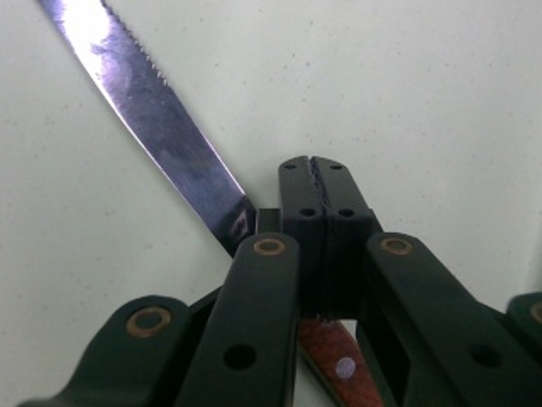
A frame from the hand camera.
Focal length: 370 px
Query: i need the depth for the spot at (141,187)
Result: approx. 0.101 metres
Query: Give me the depth of the spot at (287,190).
Result: approx. 0.086 metres
Query: What's the camera's distance to the spot at (356,163)?
Result: approx. 0.112 metres
